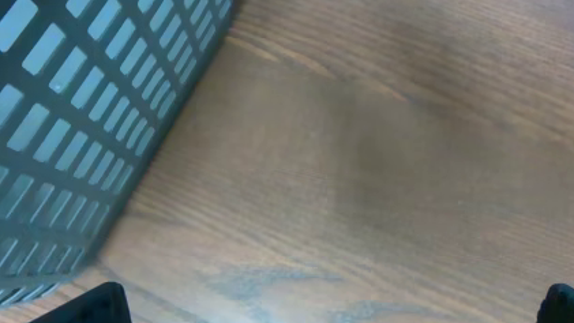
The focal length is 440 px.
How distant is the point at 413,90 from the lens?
1.401 ft

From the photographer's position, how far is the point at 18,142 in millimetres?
238

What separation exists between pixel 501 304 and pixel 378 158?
166 millimetres

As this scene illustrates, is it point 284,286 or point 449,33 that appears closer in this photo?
point 284,286

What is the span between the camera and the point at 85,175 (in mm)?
313

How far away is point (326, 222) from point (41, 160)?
0.748ft

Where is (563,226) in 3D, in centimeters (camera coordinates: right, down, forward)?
(25.2, 6.0, 37.9)

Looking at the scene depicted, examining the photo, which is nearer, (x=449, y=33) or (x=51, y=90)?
(x=51, y=90)

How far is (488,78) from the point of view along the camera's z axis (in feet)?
1.391

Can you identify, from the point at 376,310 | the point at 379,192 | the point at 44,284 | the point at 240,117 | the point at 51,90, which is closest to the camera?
the point at 51,90

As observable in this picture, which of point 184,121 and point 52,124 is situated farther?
point 184,121

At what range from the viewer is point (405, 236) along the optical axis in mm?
390

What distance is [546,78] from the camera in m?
0.419

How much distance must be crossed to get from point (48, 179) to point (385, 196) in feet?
0.864

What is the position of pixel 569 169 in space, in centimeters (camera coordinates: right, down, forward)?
(26.7, 0.8, 39.2)

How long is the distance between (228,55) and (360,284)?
25.7cm

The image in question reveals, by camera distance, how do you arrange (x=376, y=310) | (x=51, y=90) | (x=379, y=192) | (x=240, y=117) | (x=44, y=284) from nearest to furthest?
(x=51, y=90), (x=44, y=284), (x=376, y=310), (x=379, y=192), (x=240, y=117)

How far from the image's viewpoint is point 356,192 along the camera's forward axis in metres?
0.404

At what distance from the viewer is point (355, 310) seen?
14.85 inches

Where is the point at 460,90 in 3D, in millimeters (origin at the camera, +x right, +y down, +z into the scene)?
(172, -70, 423)

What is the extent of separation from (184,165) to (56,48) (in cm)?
20.6

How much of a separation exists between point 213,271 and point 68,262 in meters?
0.112

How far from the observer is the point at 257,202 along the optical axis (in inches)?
16.12
